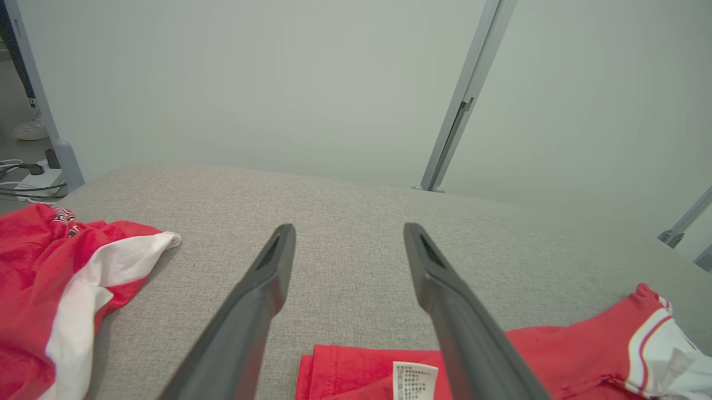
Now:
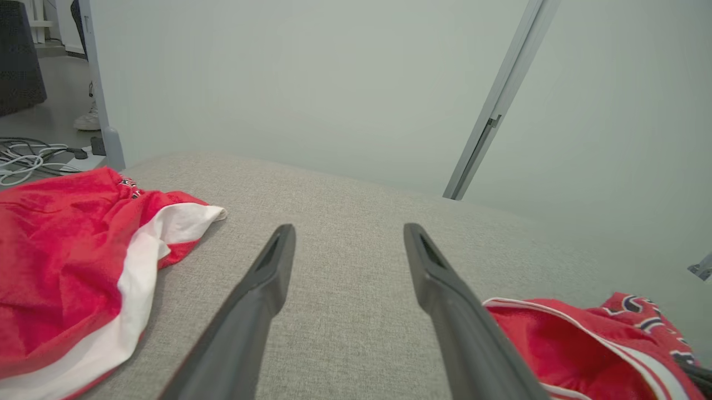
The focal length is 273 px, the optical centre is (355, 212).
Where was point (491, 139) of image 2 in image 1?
[465, 123]
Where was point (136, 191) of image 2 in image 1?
[73, 227]
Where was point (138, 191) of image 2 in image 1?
[76, 226]
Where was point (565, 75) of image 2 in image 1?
[536, 52]
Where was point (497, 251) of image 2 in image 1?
[474, 248]
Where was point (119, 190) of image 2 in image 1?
[52, 229]
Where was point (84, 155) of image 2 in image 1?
[40, 170]
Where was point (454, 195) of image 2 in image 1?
[430, 186]
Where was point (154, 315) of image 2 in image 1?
[99, 373]
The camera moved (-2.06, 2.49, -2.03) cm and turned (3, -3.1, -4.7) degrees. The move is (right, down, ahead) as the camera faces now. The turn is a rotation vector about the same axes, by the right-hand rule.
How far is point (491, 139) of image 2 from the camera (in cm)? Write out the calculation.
Match in image 1: (465, 123)
Lens distortion: small
Corrected for the turn = (465, 123) rotated by (-3, 3.1, 4.7) degrees = (487, 147)
Disparity in y = 147 - 139 = 8 px, too small to triangulate
Depth ≈ 72.4 cm
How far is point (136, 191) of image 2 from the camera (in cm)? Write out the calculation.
Match in image 1: (73, 227)
Lens distortion: too large to triangulate
Depth ≈ 25.4 cm
